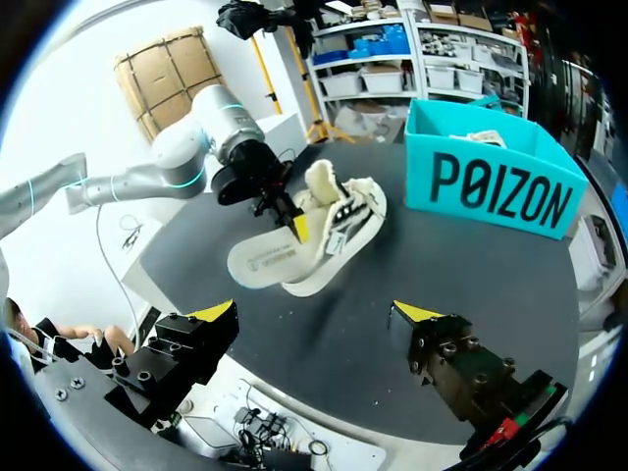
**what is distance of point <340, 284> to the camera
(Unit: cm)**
Point <340, 284> sits about 31.2 cm away.

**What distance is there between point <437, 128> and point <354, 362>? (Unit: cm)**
About 57.8 cm, straight-line.

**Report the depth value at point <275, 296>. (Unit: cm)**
Around 32.6 cm.

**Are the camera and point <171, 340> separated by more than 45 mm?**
yes

